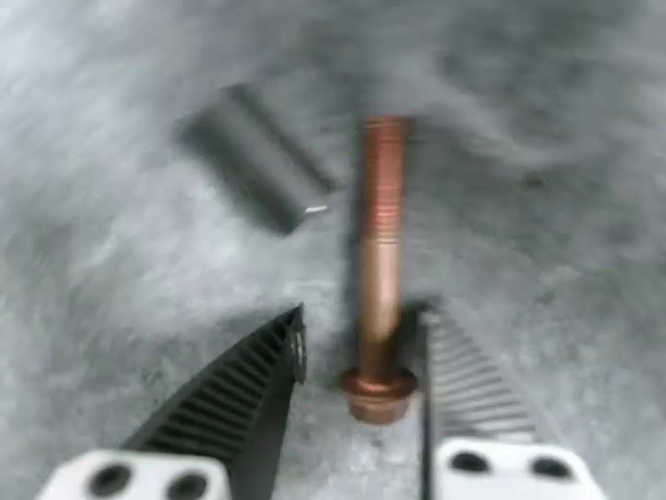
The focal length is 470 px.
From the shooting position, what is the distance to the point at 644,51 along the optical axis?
0.100 metres

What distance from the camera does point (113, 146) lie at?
0.403 feet

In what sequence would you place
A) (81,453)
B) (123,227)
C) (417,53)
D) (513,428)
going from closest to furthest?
(513,428)
(417,53)
(123,227)
(81,453)

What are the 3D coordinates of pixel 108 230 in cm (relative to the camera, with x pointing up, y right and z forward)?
(0.5, -6.1, 12.9)

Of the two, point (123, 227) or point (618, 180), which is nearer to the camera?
point (618, 180)

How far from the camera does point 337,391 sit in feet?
0.427

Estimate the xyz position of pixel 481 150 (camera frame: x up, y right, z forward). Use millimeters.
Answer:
(23, 35, 110)

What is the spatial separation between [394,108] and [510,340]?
64mm

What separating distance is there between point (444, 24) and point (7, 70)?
0.365 feet

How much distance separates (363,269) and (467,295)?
27mm

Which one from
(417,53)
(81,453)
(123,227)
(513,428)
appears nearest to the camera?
(513,428)

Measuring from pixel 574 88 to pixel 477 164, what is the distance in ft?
0.084

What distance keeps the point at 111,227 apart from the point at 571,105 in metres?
0.119

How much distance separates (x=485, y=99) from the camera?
0.107 m

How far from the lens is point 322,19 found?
0.108 meters

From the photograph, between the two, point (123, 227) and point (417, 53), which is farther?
point (123, 227)

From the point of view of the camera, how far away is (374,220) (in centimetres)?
11.6

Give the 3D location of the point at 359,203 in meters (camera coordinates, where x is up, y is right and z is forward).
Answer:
(0.012, 0.007, 0.117)

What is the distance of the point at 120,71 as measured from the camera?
0.118 meters

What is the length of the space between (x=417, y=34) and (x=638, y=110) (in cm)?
5.1

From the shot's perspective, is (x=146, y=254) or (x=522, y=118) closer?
(x=522, y=118)

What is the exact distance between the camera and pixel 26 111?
12.4cm

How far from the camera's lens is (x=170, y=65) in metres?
0.116
